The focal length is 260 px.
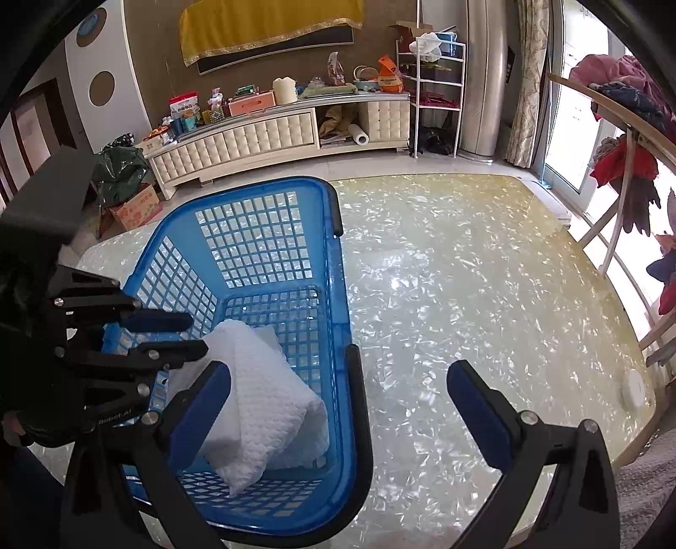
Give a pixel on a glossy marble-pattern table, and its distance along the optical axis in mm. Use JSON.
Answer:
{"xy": [465, 296], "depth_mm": 280}

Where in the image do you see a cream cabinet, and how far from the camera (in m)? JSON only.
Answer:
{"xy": [275, 135], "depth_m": 1.309}

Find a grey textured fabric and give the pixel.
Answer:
(651, 486)

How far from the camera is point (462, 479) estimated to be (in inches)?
6.28

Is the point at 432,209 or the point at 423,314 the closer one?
the point at 423,314

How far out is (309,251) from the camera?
0.901 feet

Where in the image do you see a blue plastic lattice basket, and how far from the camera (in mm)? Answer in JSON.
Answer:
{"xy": [338, 296], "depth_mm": 135}

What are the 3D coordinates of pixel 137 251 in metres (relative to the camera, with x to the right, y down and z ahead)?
(-0.415, -0.074, 0.409)

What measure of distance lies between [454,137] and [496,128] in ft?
1.08

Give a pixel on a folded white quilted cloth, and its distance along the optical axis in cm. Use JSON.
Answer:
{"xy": [262, 401], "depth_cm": 14.6}

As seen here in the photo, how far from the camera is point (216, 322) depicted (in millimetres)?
274

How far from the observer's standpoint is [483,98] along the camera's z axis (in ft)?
3.64

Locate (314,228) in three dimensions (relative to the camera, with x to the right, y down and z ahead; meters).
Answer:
(-0.025, -0.057, 0.248)

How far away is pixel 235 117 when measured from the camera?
1154 millimetres

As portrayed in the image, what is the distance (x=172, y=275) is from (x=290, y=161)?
152.5 cm

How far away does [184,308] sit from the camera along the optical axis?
0.745ft

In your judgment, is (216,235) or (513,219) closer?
(216,235)

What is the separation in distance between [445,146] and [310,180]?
1.64m

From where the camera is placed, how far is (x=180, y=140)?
3.830ft

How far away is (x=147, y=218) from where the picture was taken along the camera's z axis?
51.43 inches

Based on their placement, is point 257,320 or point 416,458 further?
point 257,320

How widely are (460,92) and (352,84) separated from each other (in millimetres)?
664
